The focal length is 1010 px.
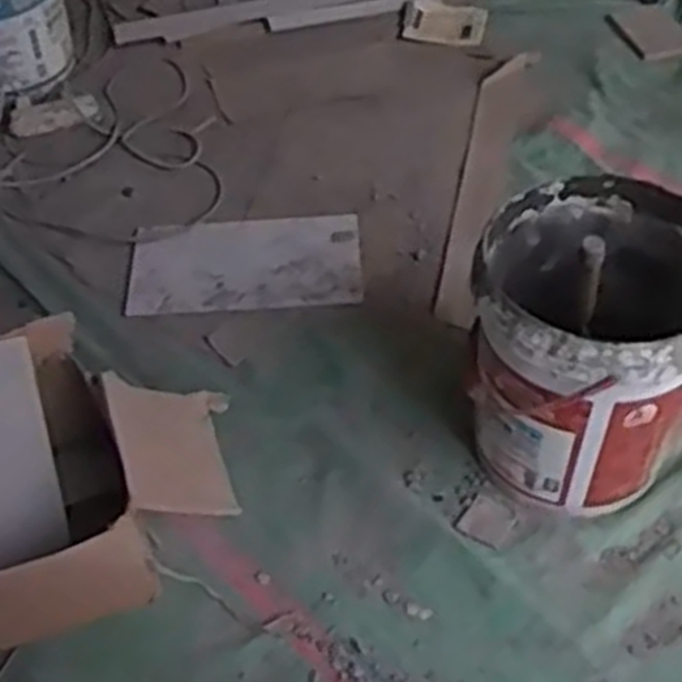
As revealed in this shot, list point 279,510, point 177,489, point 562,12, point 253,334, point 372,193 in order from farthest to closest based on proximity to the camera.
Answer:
point 562,12
point 372,193
point 253,334
point 279,510
point 177,489

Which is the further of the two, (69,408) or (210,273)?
(210,273)

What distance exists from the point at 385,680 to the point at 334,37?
144.4cm

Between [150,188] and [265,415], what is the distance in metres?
0.608

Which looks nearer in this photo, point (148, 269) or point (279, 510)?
point (279, 510)

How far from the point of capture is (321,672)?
125.8 cm

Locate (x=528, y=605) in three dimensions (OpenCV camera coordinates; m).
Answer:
(0.244, 0.345, 1.308)

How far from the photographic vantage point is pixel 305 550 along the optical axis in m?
1.366

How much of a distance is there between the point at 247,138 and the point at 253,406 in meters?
0.679

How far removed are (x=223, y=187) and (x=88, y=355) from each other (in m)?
0.498

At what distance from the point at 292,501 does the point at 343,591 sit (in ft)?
0.510

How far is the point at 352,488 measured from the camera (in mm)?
1434

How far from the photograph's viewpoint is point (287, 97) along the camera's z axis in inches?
81.32

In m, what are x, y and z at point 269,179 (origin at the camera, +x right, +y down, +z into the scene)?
(-0.136, -0.305, 1.921)

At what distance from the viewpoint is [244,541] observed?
4.485ft

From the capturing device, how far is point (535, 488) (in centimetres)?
137.2

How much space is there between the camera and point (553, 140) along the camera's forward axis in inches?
78.28

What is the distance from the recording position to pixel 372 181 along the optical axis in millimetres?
1909

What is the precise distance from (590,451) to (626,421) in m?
0.067

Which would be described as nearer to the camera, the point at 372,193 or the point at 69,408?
the point at 69,408

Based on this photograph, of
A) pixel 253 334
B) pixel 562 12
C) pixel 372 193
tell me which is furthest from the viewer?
pixel 562 12

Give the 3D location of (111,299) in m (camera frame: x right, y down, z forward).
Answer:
(-0.388, -0.071, 1.703)

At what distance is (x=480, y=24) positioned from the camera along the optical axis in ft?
7.430
